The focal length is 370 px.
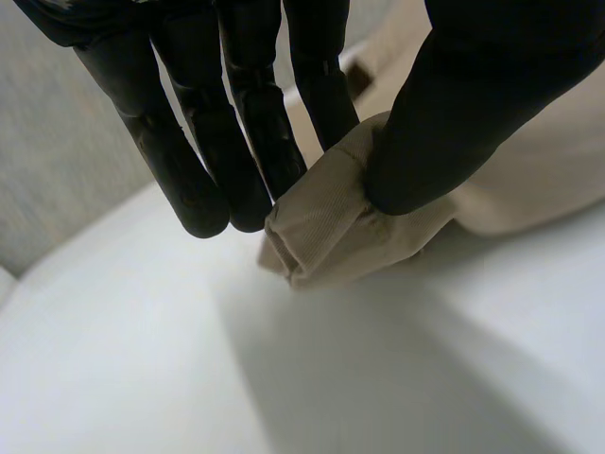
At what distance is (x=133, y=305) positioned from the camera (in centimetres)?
35.8

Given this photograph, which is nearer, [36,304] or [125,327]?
[125,327]

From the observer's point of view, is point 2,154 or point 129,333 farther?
point 2,154

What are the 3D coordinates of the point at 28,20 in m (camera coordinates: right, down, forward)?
(-0.367, -0.281, 0.494)

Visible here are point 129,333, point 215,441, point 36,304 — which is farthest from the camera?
point 36,304

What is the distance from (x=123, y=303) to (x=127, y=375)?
9.5 cm

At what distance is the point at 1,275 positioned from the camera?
0.55 metres

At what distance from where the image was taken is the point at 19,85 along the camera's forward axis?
0.51 metres

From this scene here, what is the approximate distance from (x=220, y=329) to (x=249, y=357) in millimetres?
40

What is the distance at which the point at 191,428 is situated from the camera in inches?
9.38

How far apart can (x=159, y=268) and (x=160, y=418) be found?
0.17 meters

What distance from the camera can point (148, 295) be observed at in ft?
1.17

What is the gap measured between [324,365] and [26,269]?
568 millimetres

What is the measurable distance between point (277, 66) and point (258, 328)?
50.1cm

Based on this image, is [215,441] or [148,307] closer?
[215,441]

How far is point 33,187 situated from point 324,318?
53.3 cm

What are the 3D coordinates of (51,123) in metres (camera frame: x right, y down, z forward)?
(-0.371, -0.157, 0.541)

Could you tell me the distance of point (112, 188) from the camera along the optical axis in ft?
1.97

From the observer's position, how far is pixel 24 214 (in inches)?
22.31

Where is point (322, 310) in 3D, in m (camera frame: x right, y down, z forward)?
(0.014, 0.059, 0.272)

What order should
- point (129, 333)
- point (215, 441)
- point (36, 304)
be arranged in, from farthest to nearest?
point (36, 304) → point (129, 333) → point (215, 441)

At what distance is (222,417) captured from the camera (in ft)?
0.78

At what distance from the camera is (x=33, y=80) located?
51.5 centimetres
